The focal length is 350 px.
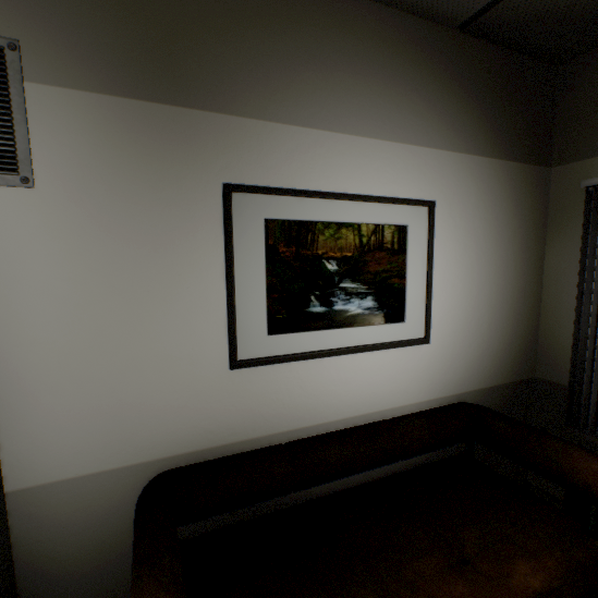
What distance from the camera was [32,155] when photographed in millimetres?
1374

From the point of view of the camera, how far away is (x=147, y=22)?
149 centimetres

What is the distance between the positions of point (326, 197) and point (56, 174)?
119 centimetres

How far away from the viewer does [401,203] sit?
80.6 inches

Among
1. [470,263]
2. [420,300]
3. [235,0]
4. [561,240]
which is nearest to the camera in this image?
[235,0]

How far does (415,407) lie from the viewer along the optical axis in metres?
2.27

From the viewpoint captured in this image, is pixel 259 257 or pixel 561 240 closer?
pixel 259 257

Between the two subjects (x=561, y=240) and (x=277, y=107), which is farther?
(x=561, y=240)

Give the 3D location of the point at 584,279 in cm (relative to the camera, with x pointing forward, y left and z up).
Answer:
(231, -191, 13)

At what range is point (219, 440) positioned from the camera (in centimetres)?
176

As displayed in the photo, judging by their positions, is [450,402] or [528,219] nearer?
[450,402]

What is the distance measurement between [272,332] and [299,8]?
5.23 feet

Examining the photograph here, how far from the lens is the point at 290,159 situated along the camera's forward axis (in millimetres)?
1785

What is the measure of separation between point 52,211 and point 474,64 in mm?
2488

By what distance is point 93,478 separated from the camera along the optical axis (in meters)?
1.54

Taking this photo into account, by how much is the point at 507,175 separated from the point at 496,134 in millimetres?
285

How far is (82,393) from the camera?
1.50 m

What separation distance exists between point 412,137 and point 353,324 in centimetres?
115

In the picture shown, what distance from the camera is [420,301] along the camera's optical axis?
219cm

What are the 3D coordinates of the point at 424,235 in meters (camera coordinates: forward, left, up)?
(2.16, -0.78, 0.39)

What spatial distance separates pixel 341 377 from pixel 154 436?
3.36 feet

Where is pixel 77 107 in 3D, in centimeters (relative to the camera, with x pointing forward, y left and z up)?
(142, 87, 76)

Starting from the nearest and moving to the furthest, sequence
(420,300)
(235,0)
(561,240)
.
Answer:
(235,0) < (420,300) < (561,240)
